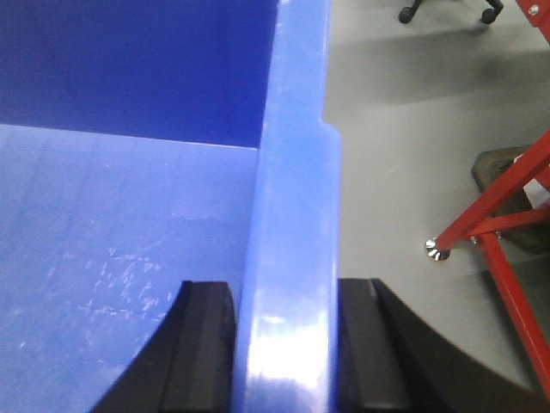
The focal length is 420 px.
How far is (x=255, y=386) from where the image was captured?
0.083m

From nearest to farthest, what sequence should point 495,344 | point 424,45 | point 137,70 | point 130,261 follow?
point 137,70
point 130,261
point 495,344
point 424,45

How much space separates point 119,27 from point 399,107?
1401 millimetres

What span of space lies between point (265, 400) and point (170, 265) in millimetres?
188

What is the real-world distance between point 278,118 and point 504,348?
4.083 feet

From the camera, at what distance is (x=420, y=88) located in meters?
1.563

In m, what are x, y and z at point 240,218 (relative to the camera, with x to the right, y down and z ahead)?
(-0.026, 0.019, 0.318)

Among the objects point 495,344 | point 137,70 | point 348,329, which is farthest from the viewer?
point 495,344

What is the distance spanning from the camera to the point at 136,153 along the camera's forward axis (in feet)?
0.922

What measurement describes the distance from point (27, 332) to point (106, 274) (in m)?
0.058

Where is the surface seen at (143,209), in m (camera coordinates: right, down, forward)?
(-0.086, 0.011, 0.278)

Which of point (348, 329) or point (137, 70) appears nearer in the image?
point (348, 329)

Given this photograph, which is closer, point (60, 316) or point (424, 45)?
point (60, 316)

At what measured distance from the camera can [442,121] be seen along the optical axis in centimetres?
148.3

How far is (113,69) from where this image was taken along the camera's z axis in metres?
0.226

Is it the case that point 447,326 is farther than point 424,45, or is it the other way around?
point 424,45

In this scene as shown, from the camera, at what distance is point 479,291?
46.97 inches

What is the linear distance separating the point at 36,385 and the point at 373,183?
1.211 m

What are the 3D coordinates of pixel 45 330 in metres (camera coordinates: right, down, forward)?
(-0.133, 0.080, 0.248)

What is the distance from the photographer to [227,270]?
0.290m

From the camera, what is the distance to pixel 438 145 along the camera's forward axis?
4.709 feet

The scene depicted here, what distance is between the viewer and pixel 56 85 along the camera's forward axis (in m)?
0.260

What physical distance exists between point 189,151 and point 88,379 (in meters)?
0.158
